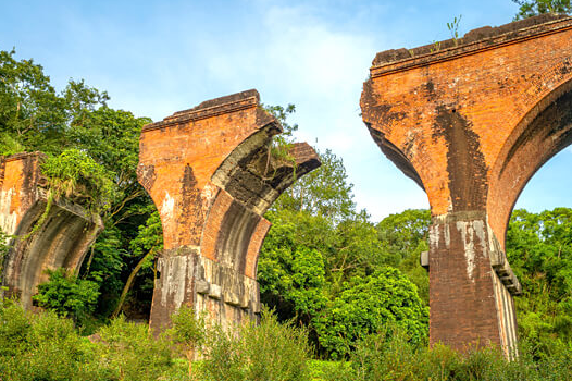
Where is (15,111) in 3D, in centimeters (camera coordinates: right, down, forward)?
(-981, -286, 2088)

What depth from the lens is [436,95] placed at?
1113 cm

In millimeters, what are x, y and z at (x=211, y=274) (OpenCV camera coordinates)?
(-1653, 1871, 12776)

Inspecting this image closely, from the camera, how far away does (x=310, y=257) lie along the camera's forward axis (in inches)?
877

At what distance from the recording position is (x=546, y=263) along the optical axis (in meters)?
23.4

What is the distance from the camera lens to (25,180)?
16294mm

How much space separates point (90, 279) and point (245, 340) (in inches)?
482

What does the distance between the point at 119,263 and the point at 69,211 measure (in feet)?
12.4

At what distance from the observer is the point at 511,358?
9410 mm

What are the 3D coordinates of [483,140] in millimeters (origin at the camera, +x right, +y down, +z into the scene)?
(3582, -898, 10427)

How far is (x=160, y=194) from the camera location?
13506mm

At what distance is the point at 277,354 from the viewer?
320 inches

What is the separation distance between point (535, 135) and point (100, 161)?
50.0 feet

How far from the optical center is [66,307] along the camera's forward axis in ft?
54.6

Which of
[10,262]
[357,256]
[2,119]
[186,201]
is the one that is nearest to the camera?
[186,201]

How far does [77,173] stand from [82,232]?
199 cm

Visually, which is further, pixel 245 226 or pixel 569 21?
pixel 245 226

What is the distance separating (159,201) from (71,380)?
5.75 m

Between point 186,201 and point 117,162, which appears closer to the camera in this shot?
point 186,201

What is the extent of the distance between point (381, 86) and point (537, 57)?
2952 mm

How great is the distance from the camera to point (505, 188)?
36.0ft

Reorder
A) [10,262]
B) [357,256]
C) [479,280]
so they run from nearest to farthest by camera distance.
[479,280], [10,262], [357,256]

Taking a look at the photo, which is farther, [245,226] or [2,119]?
[2,119]
